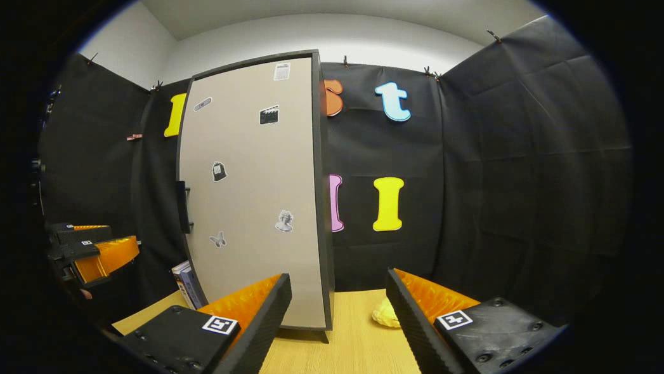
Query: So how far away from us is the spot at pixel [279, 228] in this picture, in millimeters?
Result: 421 millimeters
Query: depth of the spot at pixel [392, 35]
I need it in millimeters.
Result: 1078 millimeters
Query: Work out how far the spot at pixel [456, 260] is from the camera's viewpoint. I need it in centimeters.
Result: 88.9 centimeters
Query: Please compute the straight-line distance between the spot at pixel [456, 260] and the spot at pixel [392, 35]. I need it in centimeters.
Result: 175.5 centimeters
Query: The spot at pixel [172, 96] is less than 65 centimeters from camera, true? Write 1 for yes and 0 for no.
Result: 0
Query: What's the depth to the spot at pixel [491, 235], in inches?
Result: 26.9 inches
